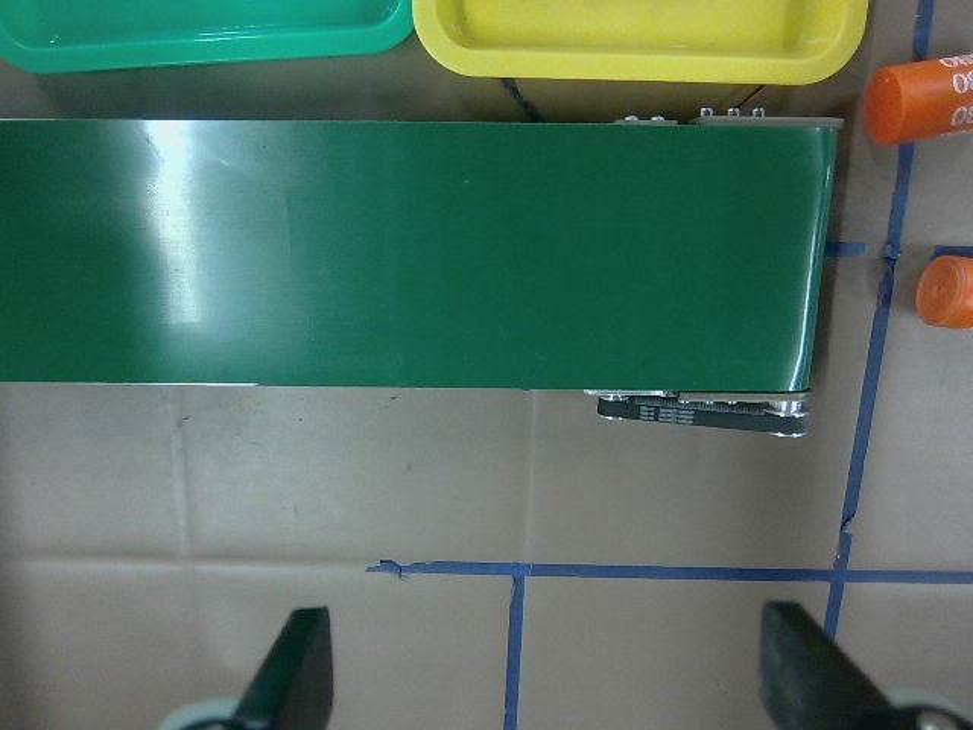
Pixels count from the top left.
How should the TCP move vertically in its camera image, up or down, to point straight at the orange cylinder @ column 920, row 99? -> up
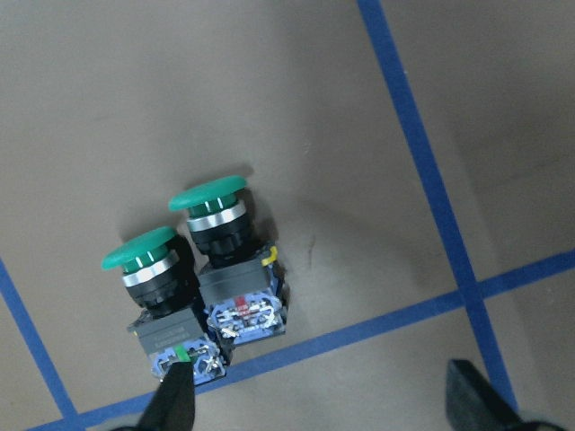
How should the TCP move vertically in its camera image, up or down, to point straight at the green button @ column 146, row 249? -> up
